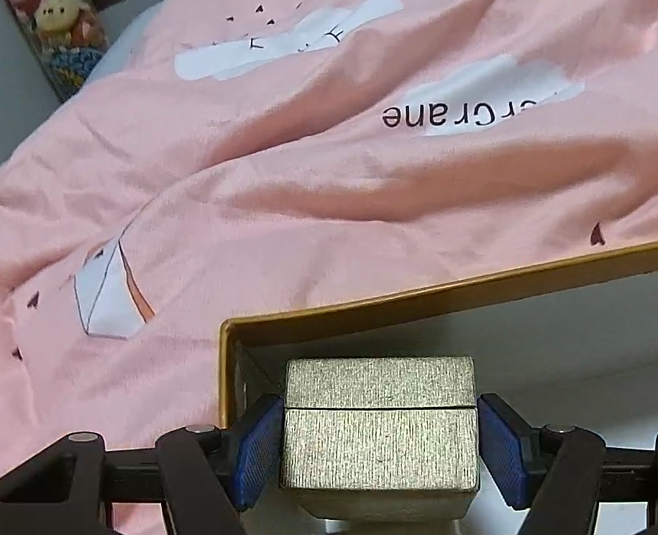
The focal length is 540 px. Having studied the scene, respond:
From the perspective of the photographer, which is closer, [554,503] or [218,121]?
[554,503]

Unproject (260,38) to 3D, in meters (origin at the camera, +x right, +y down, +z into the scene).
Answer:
(-0.070, -0.220, 0.485)

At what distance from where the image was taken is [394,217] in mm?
321

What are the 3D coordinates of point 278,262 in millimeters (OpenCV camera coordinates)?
(-27, -2, 282)

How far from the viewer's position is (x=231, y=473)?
0.100 metres

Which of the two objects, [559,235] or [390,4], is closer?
[559,235]

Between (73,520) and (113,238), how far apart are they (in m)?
0.270

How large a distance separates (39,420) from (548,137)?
343 mm

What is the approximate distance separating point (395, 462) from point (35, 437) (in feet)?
0.756

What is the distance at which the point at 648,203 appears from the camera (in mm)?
294

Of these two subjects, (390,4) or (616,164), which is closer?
(616,164)

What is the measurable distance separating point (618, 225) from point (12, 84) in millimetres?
1842

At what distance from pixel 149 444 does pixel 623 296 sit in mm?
198

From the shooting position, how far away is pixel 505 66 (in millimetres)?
370

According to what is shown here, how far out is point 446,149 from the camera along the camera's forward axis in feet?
1.016

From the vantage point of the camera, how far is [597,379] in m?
0.229

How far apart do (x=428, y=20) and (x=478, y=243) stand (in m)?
0.195

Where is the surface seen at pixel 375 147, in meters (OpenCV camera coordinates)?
(0.027, -0.072, 0.319)

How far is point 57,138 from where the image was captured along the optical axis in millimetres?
412

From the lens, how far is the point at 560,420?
0.224 metres

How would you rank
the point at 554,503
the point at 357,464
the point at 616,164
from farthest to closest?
the point at 616,164
the point at 357,464
the point at 554,503

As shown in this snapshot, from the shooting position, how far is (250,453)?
112 millimetres

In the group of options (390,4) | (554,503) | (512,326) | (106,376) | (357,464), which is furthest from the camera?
(390,4)
